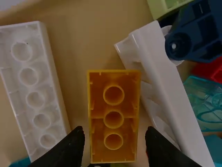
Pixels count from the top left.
In the image from the wrist camera, what shift lines the gripper up on the orange-yellow brick near (114, 120)? Roughly is fine.
Go 0 millimeters left and 14 millimeters up.
How far does the camera sit from the orange-yellow brick near (114, 120)? Roughly is fine.
87 millimeters or so.
